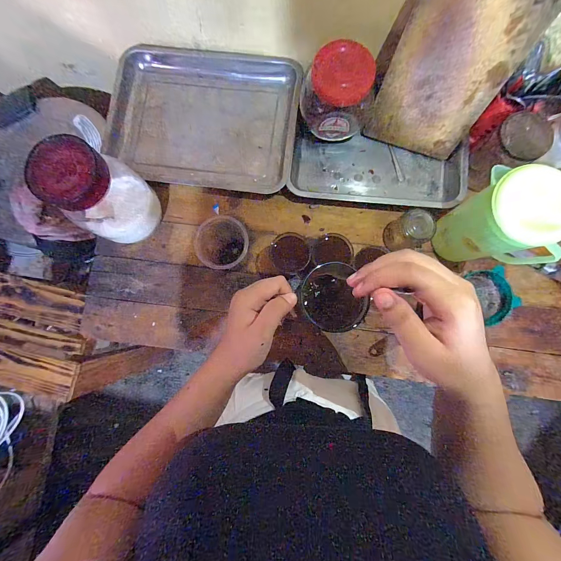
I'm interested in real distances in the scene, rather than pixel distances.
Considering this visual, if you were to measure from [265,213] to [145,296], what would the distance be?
0.997ft

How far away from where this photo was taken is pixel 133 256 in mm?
589

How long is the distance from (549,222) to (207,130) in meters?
0.619

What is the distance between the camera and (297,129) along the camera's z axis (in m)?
0.562

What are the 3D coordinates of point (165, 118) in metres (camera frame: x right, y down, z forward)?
(-0.253, -0.355, 0.627)

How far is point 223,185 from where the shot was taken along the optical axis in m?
0.600

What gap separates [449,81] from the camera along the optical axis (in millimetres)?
472

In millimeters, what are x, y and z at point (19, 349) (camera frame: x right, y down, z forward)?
(-717, 190, 778)

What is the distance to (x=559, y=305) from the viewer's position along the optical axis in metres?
0.541

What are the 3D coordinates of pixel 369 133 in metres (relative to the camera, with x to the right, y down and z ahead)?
(0.184, -0.304, 0.588)

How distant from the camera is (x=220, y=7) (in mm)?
514

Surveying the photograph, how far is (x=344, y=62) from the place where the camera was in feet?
1.529

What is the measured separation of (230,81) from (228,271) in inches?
16.54

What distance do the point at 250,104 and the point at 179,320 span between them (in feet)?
1.588

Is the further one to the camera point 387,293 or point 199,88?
point 199,88

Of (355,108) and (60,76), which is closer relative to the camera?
(355,108)

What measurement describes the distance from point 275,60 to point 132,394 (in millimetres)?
971

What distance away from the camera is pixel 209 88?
627 mm

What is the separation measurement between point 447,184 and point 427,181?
37mm

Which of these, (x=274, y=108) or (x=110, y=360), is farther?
(x=110, y=360)

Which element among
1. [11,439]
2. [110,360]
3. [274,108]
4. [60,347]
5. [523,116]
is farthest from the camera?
[11,439]

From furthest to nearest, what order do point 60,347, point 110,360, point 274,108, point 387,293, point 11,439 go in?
point 11,439 > point 110,360 > point 60,347 > point 274,108 > point 387,293

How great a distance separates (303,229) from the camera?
58.5 cm
